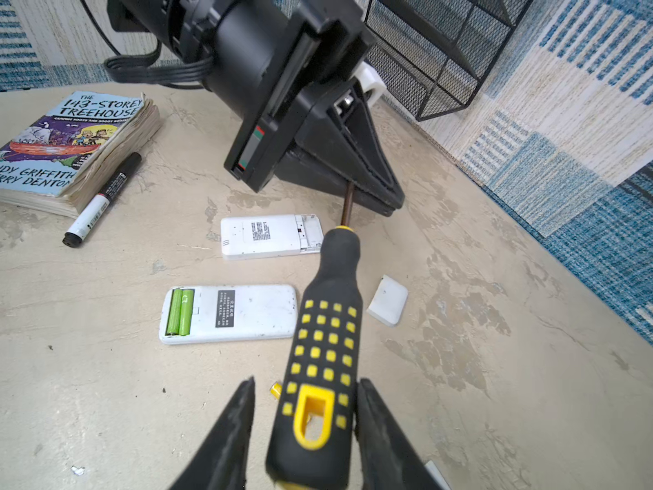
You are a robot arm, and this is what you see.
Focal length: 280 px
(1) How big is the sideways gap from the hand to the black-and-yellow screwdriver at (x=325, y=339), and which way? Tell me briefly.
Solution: Estimate: 0.3 in to the right.
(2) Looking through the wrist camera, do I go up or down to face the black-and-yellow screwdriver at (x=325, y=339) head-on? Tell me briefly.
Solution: That's a move up.
